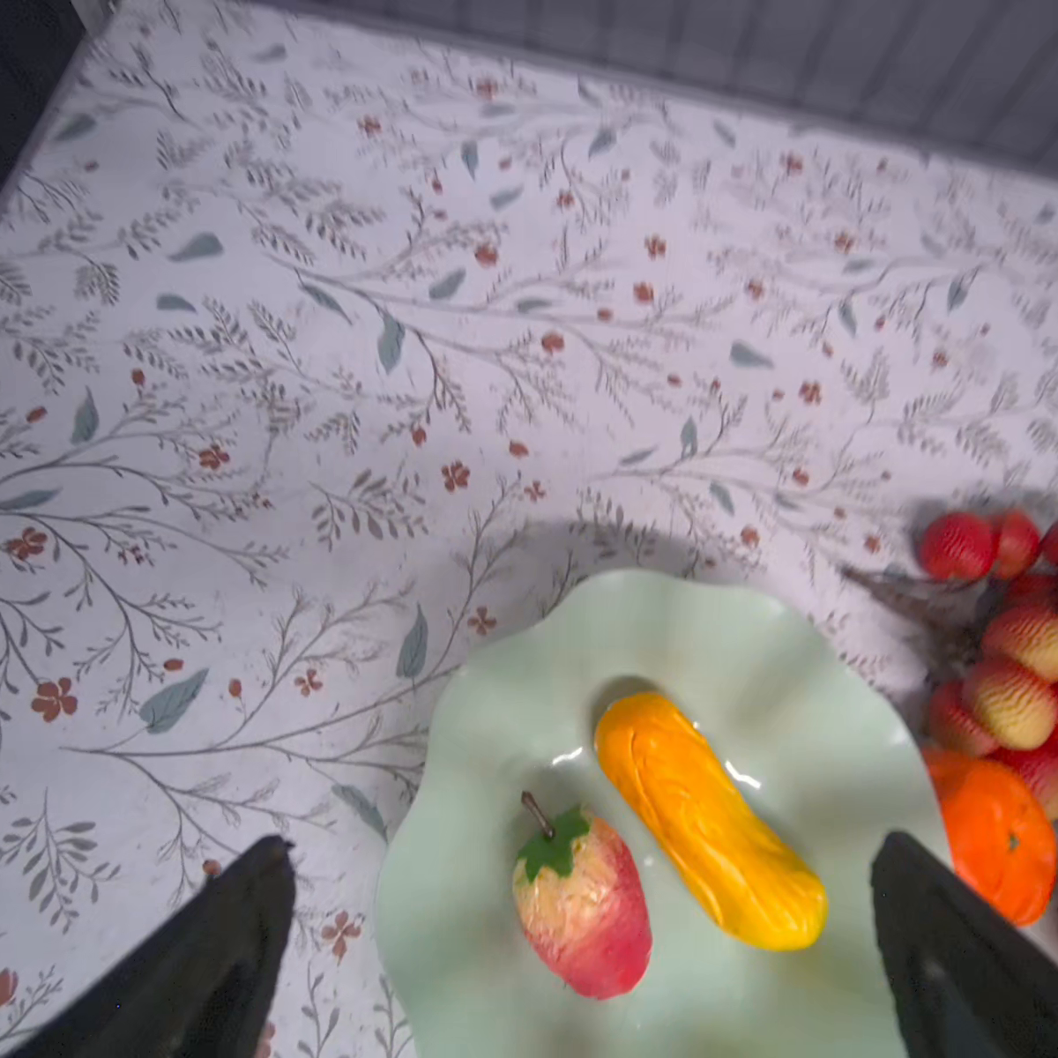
Would the test x > width / 2 evaluate to true for the pale green fruit bowl at (815, 642)?
Answer: Yes.
In which direction, right or left, would the elongated yellow-orange fruit at (709, 816) travel across the frame if it were taken away from the middle?
Answer: Right.
